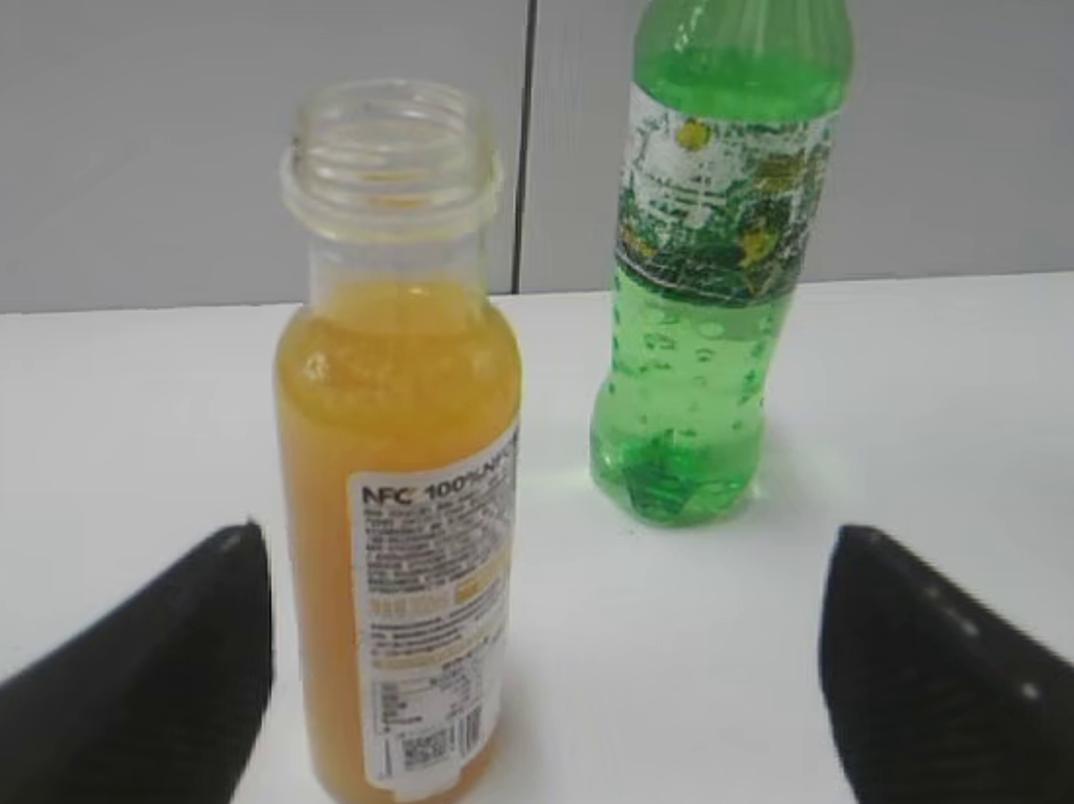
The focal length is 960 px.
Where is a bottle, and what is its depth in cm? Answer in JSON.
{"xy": [744, 32], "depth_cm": 25.5}
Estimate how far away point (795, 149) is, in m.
0.27
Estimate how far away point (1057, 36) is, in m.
0.45
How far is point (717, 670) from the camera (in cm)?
28.9
